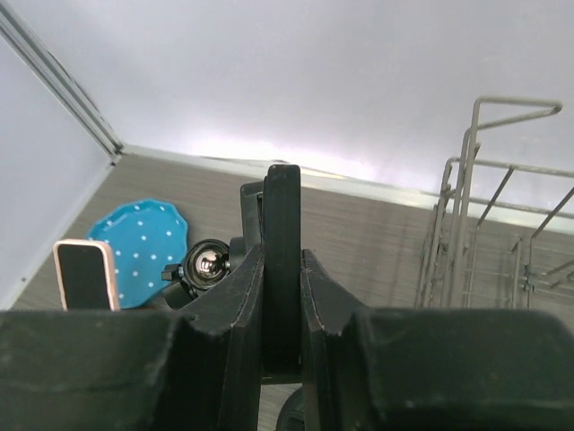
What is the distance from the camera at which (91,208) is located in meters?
0.650

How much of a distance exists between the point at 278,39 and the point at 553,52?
0.940 ft

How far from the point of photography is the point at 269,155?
24.96 inches

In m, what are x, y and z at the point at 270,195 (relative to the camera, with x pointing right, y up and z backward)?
(-0.006, 0.007, -0.120)

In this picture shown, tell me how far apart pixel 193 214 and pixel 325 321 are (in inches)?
21.75

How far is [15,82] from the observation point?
567mm

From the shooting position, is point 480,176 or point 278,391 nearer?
point 278,391

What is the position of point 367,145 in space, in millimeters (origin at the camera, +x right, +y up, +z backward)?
(118, 104, -524)

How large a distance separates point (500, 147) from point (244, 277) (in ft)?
1.484

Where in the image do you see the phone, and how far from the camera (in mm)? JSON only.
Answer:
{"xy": [282, 233], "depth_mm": 116}

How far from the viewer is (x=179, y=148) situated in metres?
0.717

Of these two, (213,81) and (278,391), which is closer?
(278,391)

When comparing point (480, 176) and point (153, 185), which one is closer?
point (480, 176)

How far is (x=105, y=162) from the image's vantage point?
0.758m

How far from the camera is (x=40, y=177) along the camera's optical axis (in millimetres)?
638

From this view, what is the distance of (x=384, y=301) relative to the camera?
0.461m

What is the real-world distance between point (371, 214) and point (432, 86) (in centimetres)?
20.0

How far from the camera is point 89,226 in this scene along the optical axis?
0.625 meters
